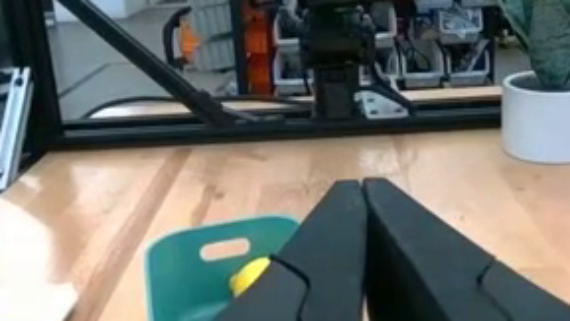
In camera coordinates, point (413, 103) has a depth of 0.77m.
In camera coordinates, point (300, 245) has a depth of 0.08m.
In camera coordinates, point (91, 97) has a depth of 3.63m.
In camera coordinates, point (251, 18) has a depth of 2.56m.
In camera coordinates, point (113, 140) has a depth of 0.78m.
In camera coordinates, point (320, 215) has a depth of 0.09m.
